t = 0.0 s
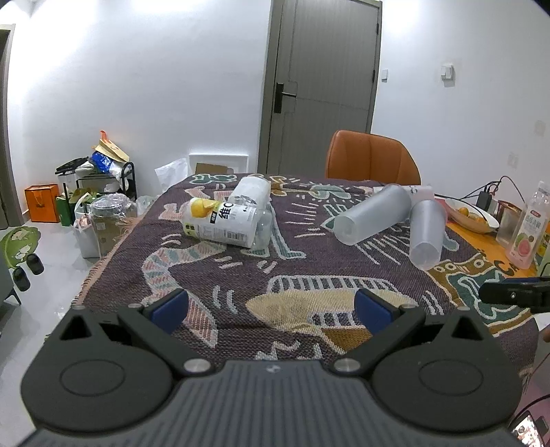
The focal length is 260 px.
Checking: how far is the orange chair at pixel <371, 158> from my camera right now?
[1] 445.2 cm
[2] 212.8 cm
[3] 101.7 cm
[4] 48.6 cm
3
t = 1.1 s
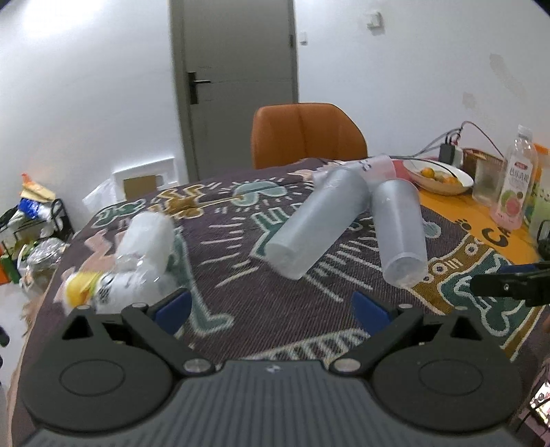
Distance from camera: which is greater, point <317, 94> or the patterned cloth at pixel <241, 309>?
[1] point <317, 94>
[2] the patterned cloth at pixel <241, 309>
1
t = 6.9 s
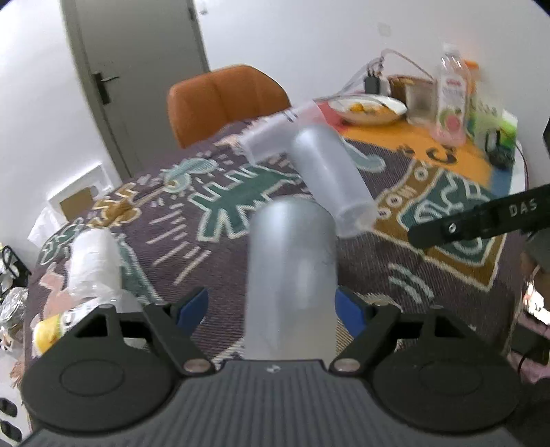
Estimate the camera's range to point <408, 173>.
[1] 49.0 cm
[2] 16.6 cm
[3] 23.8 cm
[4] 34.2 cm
4
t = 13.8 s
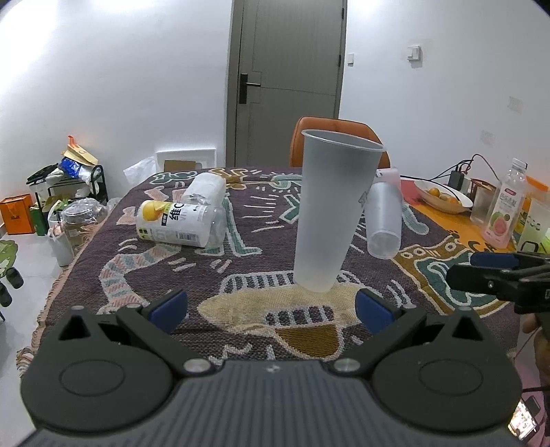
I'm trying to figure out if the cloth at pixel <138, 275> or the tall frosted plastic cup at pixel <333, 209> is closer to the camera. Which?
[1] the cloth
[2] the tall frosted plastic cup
2
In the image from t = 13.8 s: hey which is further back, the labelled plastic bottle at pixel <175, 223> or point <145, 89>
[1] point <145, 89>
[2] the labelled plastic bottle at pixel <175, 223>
1
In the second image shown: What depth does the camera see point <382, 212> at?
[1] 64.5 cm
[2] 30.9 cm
2
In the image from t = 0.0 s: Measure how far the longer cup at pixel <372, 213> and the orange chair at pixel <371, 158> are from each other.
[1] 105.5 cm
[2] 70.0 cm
2
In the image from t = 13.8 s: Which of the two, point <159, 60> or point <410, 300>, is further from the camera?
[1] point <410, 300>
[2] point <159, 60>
2
